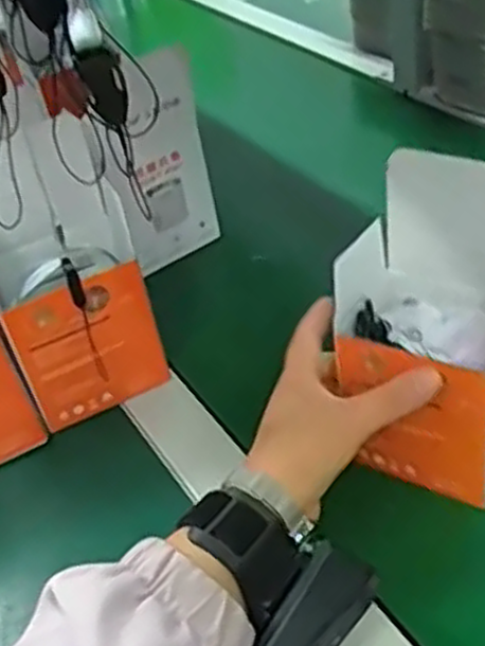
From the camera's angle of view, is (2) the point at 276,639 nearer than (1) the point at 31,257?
Yes

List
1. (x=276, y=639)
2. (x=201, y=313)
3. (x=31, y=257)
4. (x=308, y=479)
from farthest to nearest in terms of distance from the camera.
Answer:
(x=201, y=313)
(x=31, y=257)
(x=308, y=479)
(x=276, y=639)

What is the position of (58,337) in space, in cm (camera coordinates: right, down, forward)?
(-11.0, 0.8, 49.6)

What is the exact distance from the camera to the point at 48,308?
48.3 centimetres

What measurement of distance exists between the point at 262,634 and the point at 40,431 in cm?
21.8

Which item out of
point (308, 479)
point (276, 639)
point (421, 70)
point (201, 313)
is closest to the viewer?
point (276, 639)

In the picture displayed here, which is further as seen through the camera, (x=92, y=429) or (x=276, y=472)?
(x=92, y=429)

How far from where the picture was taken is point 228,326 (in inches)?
27.82

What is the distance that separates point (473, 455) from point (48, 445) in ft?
0.872

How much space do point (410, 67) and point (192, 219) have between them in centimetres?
33.1

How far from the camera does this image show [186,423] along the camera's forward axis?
1.851 ft

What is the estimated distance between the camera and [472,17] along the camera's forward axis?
0.766 meters

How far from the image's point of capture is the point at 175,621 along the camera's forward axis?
348 mm

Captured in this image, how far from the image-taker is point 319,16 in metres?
1.204

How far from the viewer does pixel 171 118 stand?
2.005ft

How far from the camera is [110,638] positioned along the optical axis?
32.9 cm

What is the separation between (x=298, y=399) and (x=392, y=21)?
556 millimetres

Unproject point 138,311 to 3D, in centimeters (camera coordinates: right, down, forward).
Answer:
(-6.5, -0.7, 51.4)

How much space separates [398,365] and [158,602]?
0.538 feet

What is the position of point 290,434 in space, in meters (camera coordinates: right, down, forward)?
(0.024, 0.056, 0.413)

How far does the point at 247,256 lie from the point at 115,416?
20.4 centimetres

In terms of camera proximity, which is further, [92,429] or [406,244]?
[92,429]

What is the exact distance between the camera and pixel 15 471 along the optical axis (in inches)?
20.66
